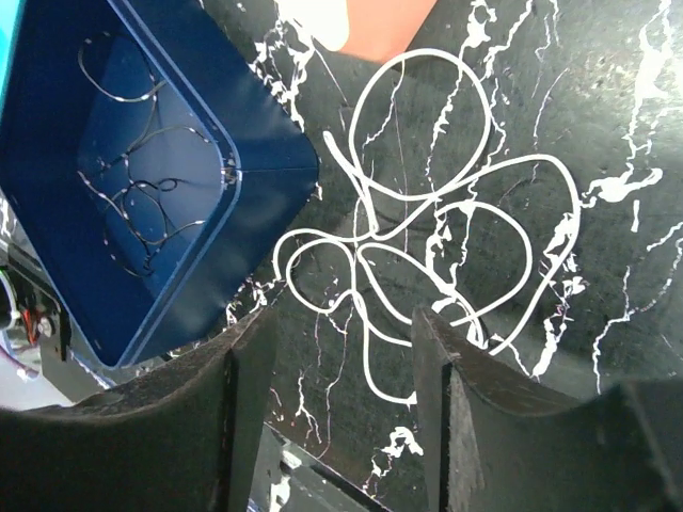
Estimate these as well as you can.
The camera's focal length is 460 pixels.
### I need the actual distance from the spot at pixel (201, 305) to the spot at pixel (336, 281), not the on-screen one. (in centimetres)
8.7 centimeters.

### From where this photo was taken, how far away is the spot at pixel (200, 222)? (in centimetres)
30.0 centimeters.

### How far from the camera would you say the spot at pixel (369, 454) is? (in centimetres)
25.5 centimeters.

### Now find how far the spot at pixel (457, 382) is from the spot at pixel (200, 222). (in centimetres)
24.9 centimeters.

### need distance the spot at pixel (276, 491) to the spot at pixel (369, 454)
(in centimetres)
9.3 centimeters.

### Guess how far the spot at pixel (276, 491) is from the lens. (in centimetres)
31.0 centimeters.

### Compute the depth of the spot at pixel (457, 382) in camera coordinates. (in centimetres)
8.1 centimeters.

